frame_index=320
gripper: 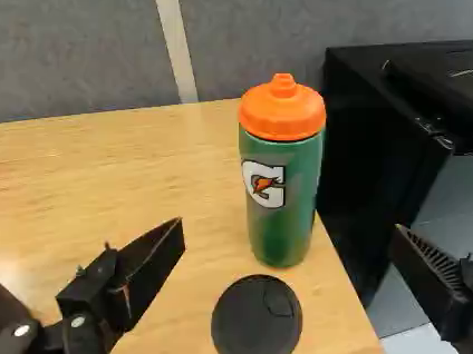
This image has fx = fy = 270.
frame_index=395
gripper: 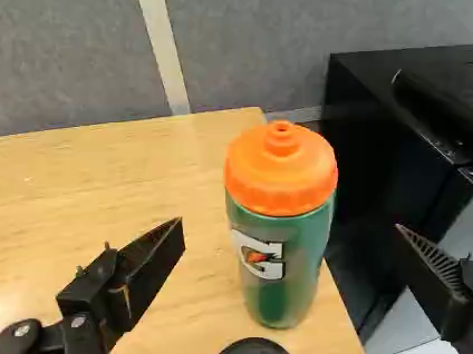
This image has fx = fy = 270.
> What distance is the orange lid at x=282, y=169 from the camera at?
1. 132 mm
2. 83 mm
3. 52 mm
1.
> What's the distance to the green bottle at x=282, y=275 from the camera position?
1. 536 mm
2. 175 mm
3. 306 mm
2.
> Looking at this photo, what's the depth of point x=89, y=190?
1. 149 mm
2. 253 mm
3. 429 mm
3.
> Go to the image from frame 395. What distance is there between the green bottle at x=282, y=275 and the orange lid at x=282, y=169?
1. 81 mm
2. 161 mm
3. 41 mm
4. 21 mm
1.
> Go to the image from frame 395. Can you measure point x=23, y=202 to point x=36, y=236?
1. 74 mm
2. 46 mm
1.
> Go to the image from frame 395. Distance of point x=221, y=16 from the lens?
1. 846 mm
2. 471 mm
2.
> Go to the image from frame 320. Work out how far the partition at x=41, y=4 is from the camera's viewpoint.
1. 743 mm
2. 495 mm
2.
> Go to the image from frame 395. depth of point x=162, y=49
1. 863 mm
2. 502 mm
2.
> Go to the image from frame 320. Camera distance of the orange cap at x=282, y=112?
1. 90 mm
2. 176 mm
2.
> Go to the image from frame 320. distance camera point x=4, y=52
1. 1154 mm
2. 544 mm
2.
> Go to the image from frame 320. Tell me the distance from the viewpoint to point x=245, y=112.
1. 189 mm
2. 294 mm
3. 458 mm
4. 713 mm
1.
